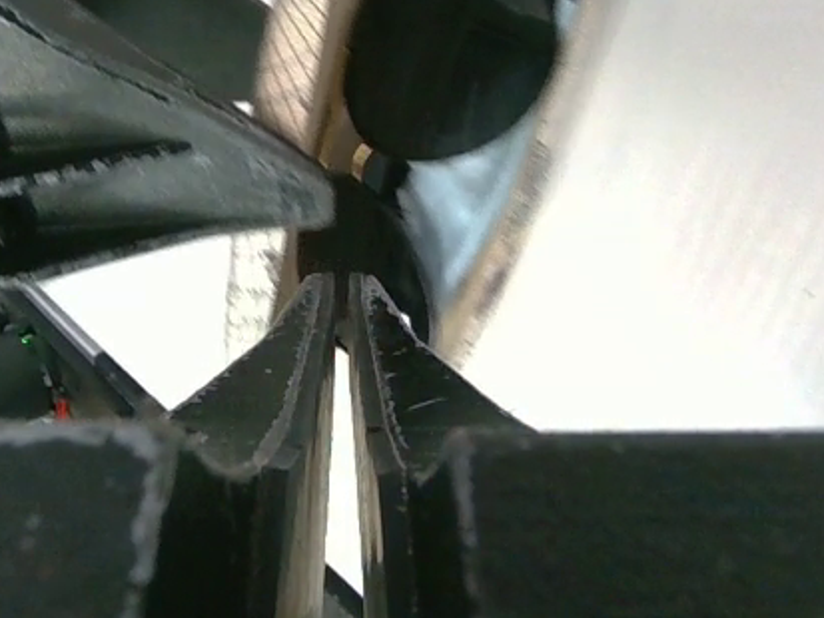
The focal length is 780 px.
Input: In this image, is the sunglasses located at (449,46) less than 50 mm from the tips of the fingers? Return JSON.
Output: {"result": false}
